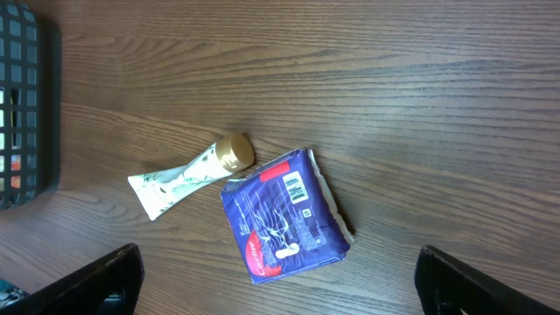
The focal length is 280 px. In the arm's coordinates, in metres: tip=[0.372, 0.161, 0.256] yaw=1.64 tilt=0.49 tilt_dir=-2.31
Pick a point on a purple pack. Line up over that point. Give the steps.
Purple pack: pixel (292, 235)
Going straight down, the gripper lands at: (354, 169)
Error right in the picture ≈ -0.058 m
Error up in the picture ≈ -0.069 m
Picture right, in the arm's axes = (cos(yaw), sin(yaw)) = (cos(1.64), sin(1.64)) = (-0.069, 0.998)
Picture up, in the arm's axes = (-sin(yaw), cos(yaw)) = (-0.998, -0.069)
Move = error right × picture right + error up × picture up = -0.058 × (-0.069, 0.998) + (-0.069) × (-0.998, -0.069) = (0.073, -0.053) m
New position = tip + move = (0.372, 0.161) + (0.073, -0.053) = (0.445, 0.108) m
Length of the move = √(0.073² + (-0.053)²) = 0.090 m
Lined up before the move (within 0.02 m)? 0.090 ≥ 0.02, so no
